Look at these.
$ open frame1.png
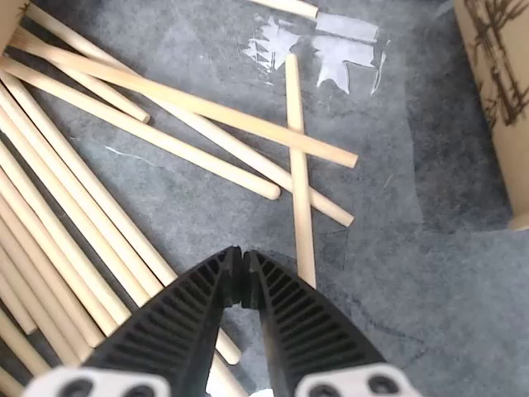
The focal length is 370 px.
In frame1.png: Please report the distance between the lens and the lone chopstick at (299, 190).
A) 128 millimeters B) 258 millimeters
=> A
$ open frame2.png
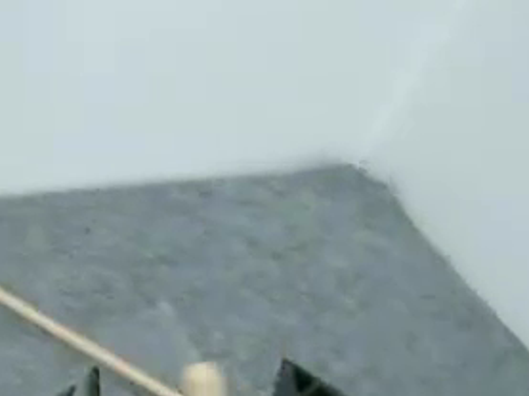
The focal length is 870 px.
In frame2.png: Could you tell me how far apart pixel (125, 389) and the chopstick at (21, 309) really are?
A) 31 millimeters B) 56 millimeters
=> B
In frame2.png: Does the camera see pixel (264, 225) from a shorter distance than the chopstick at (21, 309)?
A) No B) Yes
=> A
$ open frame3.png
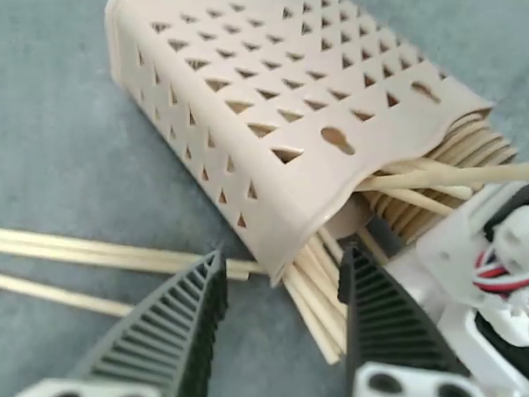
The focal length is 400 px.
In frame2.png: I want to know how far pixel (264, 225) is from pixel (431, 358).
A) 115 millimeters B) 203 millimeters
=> A
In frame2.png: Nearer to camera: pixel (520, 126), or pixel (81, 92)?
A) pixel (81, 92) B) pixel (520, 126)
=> A
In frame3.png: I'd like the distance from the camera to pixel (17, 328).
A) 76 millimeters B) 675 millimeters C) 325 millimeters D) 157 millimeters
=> D
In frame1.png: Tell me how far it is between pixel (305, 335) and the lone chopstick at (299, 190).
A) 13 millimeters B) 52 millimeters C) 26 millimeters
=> B
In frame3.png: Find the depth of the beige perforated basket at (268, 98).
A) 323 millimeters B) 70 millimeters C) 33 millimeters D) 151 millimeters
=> D
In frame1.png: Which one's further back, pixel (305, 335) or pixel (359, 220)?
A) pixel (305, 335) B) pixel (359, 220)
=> B
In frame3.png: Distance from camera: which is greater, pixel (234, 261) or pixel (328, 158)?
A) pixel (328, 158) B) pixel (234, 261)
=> B
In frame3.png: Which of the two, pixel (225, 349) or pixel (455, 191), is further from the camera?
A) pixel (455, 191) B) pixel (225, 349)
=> B
